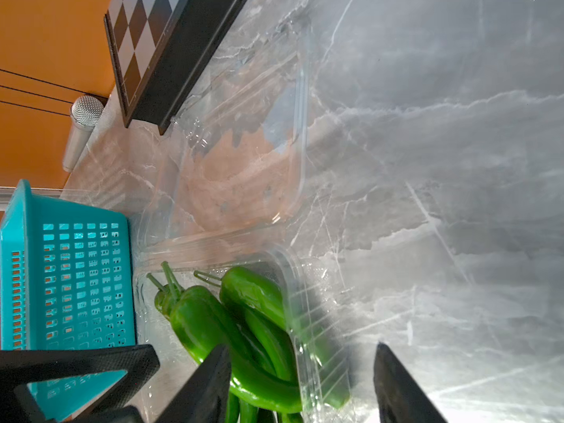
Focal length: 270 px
Query: To set a sponge in the opposite half of the image from the part of the teal basket located at 67,307, should the robot put it in the right or left half?
Result: right
Query: If every pixel's x were replaced by width minus x, which side would the teal basket located at 67,307 land on, left or right?
Result: right
